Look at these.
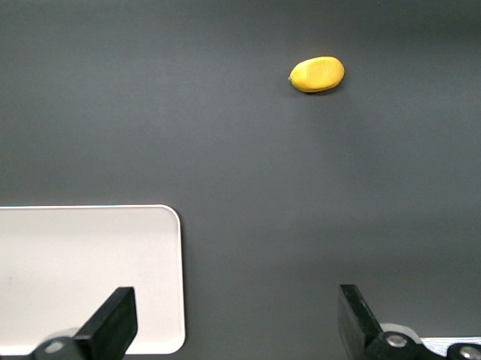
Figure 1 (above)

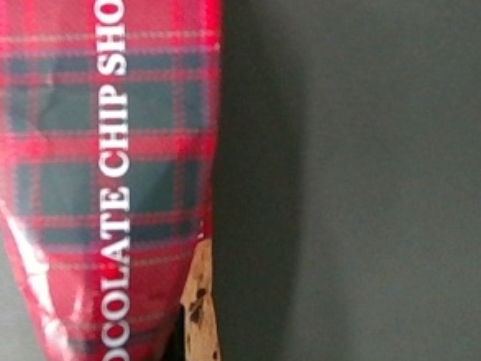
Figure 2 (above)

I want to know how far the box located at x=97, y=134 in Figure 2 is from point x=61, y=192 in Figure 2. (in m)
0.01 metres

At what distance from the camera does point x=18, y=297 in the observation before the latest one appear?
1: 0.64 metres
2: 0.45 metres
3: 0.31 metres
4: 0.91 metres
1: 0.64 metres

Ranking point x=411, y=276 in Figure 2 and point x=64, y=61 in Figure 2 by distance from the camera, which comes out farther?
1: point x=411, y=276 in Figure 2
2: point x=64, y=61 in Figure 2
1: point x=411, y=276 in Figure 2

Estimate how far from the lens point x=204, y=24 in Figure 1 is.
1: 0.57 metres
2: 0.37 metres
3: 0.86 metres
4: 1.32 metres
1: 0.57 metres

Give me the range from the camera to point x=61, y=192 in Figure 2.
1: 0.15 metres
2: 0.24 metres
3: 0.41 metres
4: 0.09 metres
4: 0.09 metres

